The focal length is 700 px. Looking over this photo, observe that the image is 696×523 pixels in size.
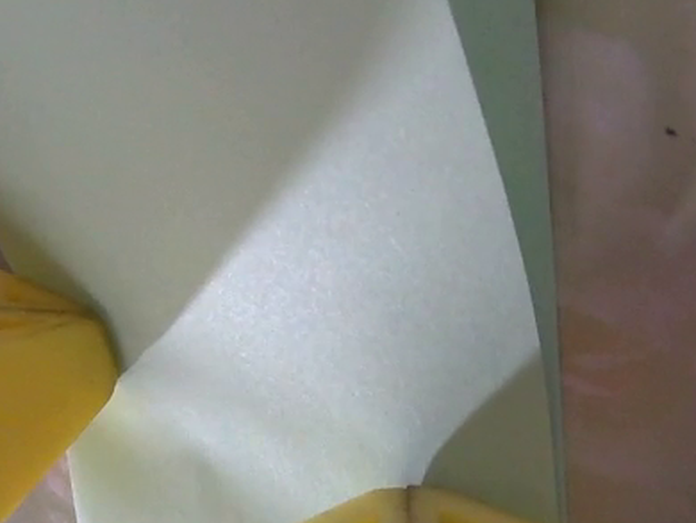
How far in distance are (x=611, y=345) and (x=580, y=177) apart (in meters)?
0.02

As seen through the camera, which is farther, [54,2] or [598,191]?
[54,2]

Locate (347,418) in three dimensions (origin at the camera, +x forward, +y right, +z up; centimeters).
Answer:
(9.7, 0.0, -2.2)

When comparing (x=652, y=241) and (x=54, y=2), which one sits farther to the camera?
(x=54, y=2)

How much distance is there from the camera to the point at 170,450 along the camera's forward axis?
123 millimetres

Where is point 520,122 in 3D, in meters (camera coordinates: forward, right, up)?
(0.071, 0.018, 0.015)

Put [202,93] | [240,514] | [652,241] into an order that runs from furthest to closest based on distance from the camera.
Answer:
[240,514] → [202,93] → [652,241]

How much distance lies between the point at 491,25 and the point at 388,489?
5.8 centimetres

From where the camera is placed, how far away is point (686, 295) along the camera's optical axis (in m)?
0.07

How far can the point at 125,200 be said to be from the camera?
10.8 centimetres

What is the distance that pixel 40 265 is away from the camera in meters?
0.13

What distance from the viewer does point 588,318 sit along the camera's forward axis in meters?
0.07

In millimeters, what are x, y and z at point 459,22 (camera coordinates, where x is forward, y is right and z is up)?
(72, 12, 25)

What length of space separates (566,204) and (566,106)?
0.01 meters

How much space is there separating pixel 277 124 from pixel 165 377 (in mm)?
52

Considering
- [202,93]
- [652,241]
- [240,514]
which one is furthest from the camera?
[240,514]

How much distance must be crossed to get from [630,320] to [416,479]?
0.04 m

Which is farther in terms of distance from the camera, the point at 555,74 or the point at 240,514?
the point at 240,514

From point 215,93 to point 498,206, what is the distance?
0.04 m

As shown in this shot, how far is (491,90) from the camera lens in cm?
7.2

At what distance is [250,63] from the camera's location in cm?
8.6

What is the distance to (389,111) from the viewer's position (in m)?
0.08

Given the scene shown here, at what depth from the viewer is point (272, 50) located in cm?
8.3
